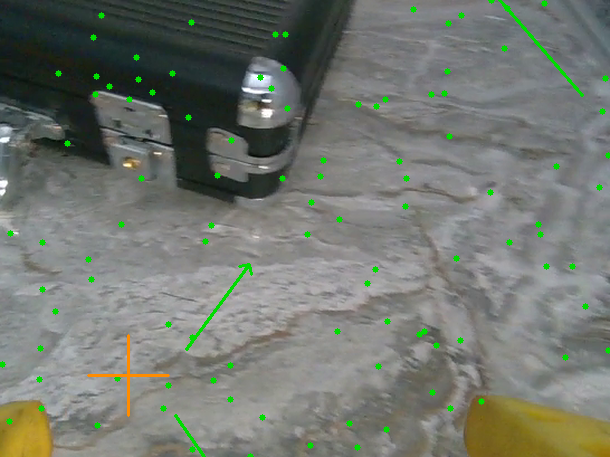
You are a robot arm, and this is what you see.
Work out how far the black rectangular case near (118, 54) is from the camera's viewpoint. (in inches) The depth of the black rectangular case near (118, 54) is 5.4 inches.
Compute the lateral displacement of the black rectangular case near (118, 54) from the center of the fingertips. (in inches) The lateral shift required before the jaws line up with the black rectangular case near (118, 54) is 1.7 inches left.
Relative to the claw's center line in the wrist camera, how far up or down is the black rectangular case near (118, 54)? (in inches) The TCP, moving up or down in the tool frame to center on the black rectangular case near (118, 54), needs to go 2.8 inches up.
